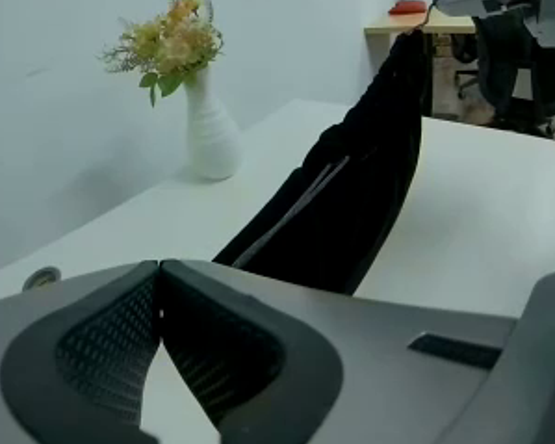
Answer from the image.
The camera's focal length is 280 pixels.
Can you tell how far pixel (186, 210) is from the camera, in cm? Looks like 44.6 centimetres.
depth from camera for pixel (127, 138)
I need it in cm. Its depth is about 58.4 centimetres.
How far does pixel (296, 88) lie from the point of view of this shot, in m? It's roughly 1.048 metres from the lens.
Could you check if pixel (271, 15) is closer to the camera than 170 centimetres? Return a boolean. True
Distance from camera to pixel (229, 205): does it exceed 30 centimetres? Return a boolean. True
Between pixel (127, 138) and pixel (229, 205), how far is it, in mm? That's roughly 348 millimetres.
